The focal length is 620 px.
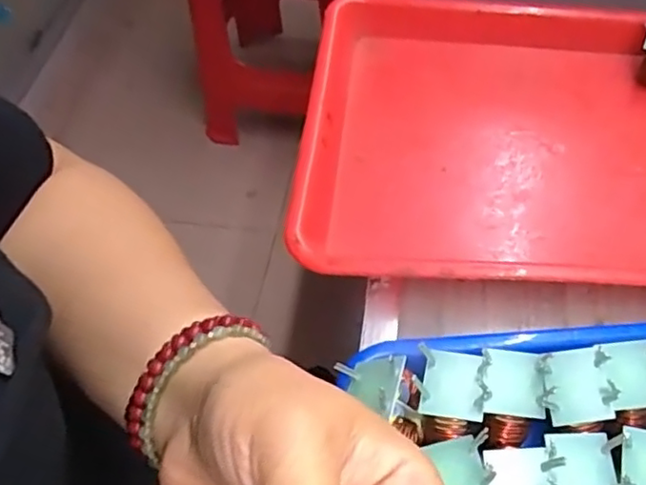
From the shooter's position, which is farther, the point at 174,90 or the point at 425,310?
the point at 174,90

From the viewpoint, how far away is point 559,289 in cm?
34.8

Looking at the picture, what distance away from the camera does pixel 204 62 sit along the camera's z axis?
1.312m

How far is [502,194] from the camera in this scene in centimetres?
39.1

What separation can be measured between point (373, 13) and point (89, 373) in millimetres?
337

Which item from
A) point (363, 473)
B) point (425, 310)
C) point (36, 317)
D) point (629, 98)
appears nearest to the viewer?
point (363, 473)

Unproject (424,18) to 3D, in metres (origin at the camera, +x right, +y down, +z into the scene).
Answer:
(0.079, -0.167, 0.470)

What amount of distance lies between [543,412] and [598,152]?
0.222 meters

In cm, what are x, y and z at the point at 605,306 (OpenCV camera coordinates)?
(16.7, 3.8, 34.1)

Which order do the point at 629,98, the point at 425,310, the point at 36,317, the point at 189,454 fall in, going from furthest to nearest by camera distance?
the point at 629,98 > the point at 425,310 > the point at 36,317 > the point at 189,454

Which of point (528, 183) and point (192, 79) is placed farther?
point (192, 79)

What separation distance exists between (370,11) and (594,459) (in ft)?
1.174

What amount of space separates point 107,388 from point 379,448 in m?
0.125

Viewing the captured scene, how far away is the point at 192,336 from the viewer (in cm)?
22.5

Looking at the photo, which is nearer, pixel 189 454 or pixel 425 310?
pixel 189 454

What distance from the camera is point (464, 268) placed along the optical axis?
33.2cm

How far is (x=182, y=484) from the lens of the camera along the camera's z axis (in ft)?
0.647

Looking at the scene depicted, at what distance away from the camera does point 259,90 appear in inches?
50.32

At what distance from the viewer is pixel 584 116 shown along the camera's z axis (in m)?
0.431

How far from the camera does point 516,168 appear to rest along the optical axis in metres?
0.406

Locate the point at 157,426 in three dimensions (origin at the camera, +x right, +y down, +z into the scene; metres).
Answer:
(-0.053, 0.062, 0.221)

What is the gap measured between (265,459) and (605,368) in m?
0.184

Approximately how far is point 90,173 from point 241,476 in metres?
0.210
